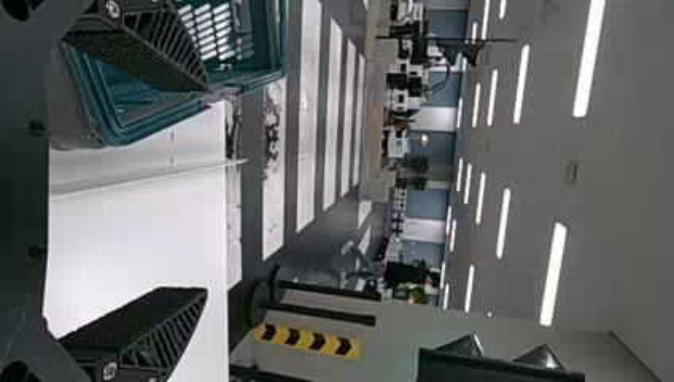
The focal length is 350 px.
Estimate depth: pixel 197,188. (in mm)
Roughly 547 mm
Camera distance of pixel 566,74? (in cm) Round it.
Roughly 400 cm
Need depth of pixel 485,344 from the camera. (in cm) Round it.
Roughly 249 cm
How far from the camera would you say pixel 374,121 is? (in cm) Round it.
Roughly 709 cm
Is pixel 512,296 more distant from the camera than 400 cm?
Yep
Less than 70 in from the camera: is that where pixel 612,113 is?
Nope
